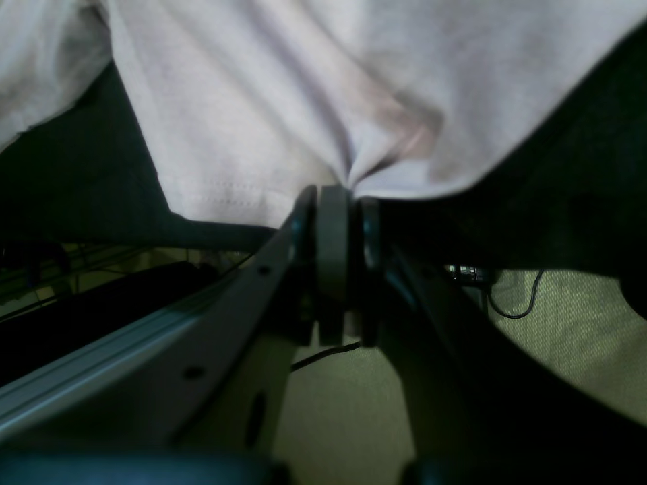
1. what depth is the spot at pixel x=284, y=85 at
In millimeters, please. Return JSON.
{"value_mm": 114}
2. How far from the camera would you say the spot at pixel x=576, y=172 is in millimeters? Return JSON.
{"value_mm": 86}
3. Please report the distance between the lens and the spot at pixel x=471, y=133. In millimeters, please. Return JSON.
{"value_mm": 89}
